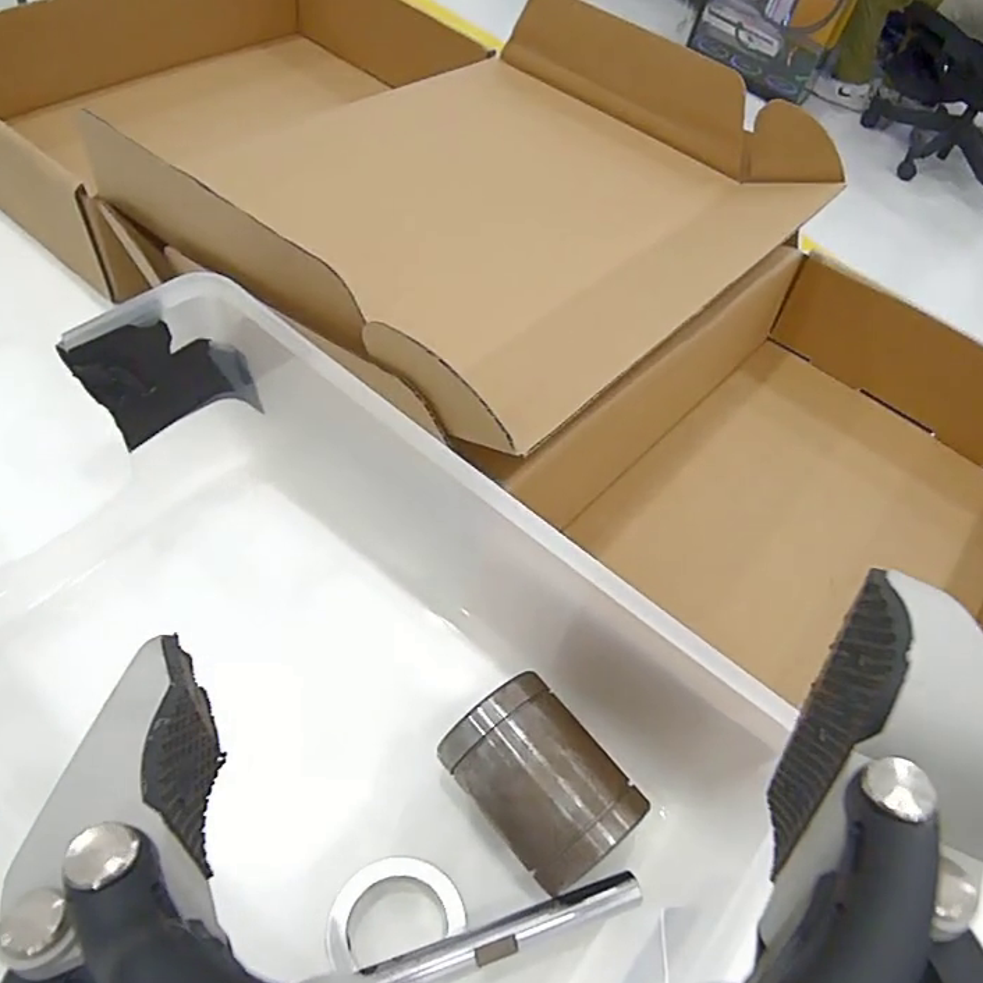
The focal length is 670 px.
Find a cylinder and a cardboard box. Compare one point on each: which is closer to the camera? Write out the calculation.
Cylinder: pixel (542, 797), depth ≈ 24.1 cm
Cardboard box: pixel (515, 208), depth ≈ 36.4 cm
Depths: 24.1 < 36.4
Closer to the camera: cylinder
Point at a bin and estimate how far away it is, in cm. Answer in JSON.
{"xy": [376, 393], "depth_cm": 25.1}
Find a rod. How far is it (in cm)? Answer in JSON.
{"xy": [501, 940], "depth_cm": 24.6}
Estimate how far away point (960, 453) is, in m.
0.441
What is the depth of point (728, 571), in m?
0.362
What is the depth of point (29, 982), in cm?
7.3
